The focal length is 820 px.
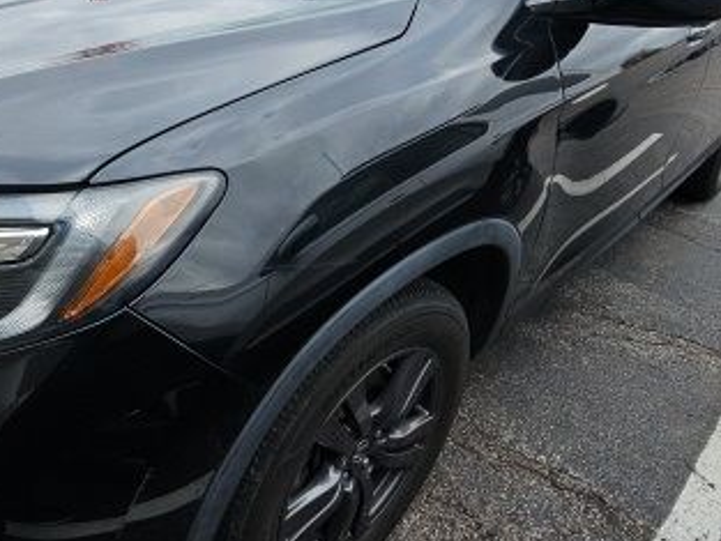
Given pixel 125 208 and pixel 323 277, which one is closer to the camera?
pixel 125 208

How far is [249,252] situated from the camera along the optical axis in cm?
122

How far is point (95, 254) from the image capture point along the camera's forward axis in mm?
1088

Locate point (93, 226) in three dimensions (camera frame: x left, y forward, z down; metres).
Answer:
(0.37, 1.09, -0.06)

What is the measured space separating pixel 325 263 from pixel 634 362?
1.95m

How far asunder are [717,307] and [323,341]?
8.32ft

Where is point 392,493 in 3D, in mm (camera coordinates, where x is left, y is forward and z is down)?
(-64, 1933, 507)

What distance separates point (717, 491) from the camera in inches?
95.7

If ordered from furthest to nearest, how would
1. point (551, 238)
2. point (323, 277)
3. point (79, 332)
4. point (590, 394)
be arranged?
1. point (590, 394)
2. point (551, 238)
3. point (323, 277)
4. point (79, 332)

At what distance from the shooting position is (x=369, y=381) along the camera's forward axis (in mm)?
1678

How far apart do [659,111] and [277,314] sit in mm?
1785

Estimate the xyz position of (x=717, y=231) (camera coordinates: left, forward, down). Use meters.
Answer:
(-1.69, 4.25, -0.20)

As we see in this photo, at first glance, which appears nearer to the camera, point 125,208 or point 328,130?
point 125,208

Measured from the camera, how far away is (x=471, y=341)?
207 cm

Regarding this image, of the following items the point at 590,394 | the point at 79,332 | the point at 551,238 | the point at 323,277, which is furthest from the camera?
the point at 590,394

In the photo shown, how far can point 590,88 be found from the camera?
6.72 ft

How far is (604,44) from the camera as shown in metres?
2.09

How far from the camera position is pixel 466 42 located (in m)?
1.67

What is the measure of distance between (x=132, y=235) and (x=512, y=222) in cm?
101

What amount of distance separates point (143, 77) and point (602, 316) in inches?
94.5

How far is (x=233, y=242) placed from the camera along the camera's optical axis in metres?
1.20

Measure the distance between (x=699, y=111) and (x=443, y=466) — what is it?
1648mm

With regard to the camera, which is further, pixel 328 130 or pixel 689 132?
pixel 689 132
